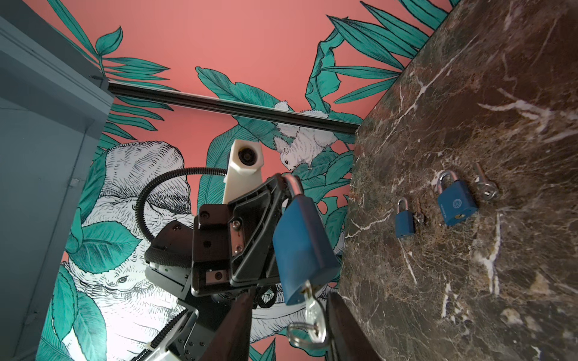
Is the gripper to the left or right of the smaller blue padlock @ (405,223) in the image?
left
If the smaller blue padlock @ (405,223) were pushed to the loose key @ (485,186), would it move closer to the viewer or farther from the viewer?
closer
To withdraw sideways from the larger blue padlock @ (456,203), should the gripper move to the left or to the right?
left
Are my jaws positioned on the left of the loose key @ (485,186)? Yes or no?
Yes
